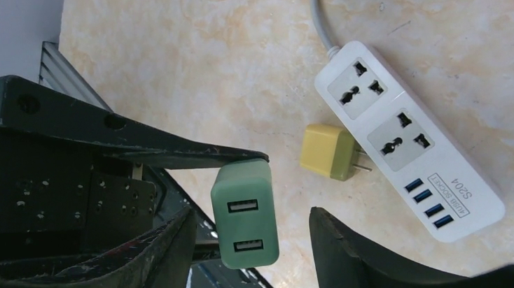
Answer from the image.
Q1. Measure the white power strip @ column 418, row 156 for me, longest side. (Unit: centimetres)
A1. My estimate is 15.7 centimetres.

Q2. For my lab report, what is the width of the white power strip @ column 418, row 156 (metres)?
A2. 0.050 metres, roughly.

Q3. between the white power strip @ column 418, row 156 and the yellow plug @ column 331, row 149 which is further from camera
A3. The yellow plug is further.

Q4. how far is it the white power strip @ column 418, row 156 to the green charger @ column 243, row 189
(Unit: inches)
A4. I'd say 5.8 inches.

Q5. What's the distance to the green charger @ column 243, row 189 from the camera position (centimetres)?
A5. Around 12.3 centimetres.

